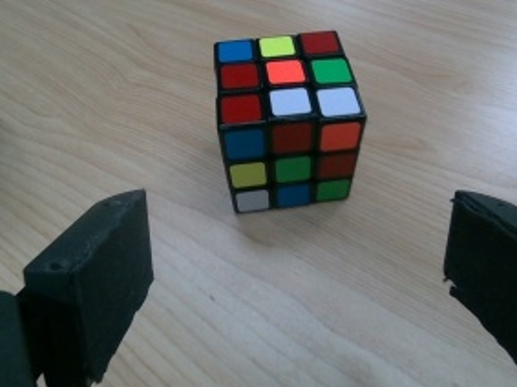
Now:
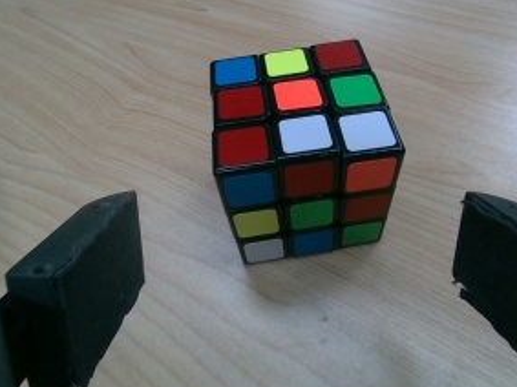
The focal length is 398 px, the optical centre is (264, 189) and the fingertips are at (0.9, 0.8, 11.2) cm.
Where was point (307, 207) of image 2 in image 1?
[289, 162]
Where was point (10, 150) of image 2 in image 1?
[26, 114]
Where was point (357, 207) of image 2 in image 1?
[328, 164]
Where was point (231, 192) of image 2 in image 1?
[230, 145]
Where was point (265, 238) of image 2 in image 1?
[254, 189]
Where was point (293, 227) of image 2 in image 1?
[277, 180]
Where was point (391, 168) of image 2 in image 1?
[356, 132]
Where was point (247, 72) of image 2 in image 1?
[245, 52]
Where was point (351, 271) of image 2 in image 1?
[323, 220]
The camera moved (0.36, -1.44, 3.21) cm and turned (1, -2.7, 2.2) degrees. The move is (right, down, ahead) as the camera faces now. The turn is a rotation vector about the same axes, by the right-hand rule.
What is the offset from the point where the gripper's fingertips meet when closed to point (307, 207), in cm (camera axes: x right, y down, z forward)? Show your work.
Match in image 1: (289, 162)
Lens distortion: small
Without the rotation = (289, 162) rotated by (-1, 2.7, -2.2) degrees = (307, 168)
Parallax in y = 168 - 207 = -39 px
Pixels from centre = 168 - 189 = -21 px
Depth = (focal length × move down - pixels from centre × move ahead) / parallax = (398 × (-1.44) - (-21) × 3.21) / (-39) = (-573.12 - (-67.41)) / (-39) = -505.71 / (-39) = 13.0 cm
Right of the camera = (x - centre x) × depth / focal length = (307 - 264) × 13.0 / 398 = 1.4 cm
Down from the camera = (y - centre y) × depth / focal length = (207 - 189) × 13.0 / 398 = 0.6 cm
From the fingertips = (right, down, depth) - fingertips = (1.4, 0.6, 13.0) - (0.9, 0.8, 11.2) = (0.5, -0.2, 1.8) cm
Between the fingers? no
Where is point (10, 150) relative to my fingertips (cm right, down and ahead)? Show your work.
Match in image 1: (26, 114)
Lens distortion: small
Without the rotation = (26, 114) rotated by (-1, 2.7, -2.2) degrees = (49, 132)
Parallax in x = 49 - 10 = 39 px
Pixels from centre = 49 - 264 = -215 px
Depth = (focal length × move right - pixels from centre × move ahead) / parallax = (398 × 0.36 - (-215) × 3.21) / 39 = (143.28 - (-690.15)) / 39 = 833.43 / 39 = 21.4 cm
Right of the camera = (x - centre x) × depth / focal length = (10 - 264) × 21.4 / 398 = -13.7 cm
Down from the camera = (y - centre y) × depth / focal length = (150 - 189) × 21.4 / 398 = -2.1 cm
From the fingertips = (right, down, depth) - fingertips = (-13.7, -2.1, 21.4) - (0.9, 0.8, 11.2) = (-14.6, -2.9, 10.2) cm
Between the fingers? no
